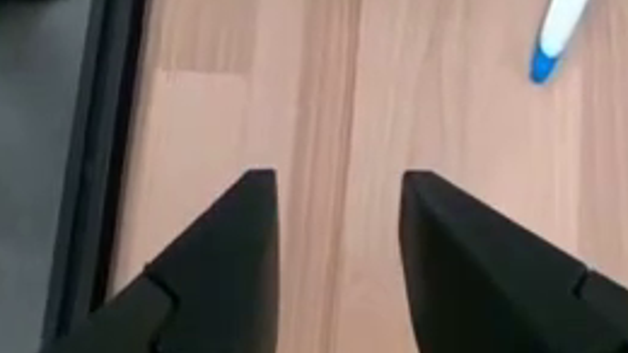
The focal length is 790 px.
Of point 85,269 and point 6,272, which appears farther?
point 6,272

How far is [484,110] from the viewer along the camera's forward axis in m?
0.330

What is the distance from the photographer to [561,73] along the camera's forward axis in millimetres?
328

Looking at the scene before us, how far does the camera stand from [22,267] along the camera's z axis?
1.210 meters

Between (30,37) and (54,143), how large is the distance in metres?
0.185

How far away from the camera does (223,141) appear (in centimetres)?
34.1

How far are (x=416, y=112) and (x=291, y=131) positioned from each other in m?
0.054

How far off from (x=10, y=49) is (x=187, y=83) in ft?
3.346

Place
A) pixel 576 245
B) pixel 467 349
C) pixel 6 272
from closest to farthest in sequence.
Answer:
pixel 467 349 < pixel 576 245 < pixel 6 272

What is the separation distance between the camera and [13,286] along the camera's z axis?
120.9 cm

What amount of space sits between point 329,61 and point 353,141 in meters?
0.037

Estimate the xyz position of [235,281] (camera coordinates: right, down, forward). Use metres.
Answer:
(-0.007, 0.009, 0.073)

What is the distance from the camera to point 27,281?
47.51 inches

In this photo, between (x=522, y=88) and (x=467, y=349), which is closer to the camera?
(x=467, y=349)

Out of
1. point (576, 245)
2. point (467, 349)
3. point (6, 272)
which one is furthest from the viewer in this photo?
point (6, 272)

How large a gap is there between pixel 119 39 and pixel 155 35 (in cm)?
1.7

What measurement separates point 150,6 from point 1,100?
991 mm

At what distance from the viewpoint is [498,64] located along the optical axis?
0.331m

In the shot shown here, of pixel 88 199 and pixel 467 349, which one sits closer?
pixel 467 349

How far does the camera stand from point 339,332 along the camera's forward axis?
32.8 centimetres

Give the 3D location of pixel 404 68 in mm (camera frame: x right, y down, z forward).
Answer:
(39, -47, 335)

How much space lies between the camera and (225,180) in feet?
1.114

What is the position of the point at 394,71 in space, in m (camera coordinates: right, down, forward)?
(0.034, -0.046, 0.336)
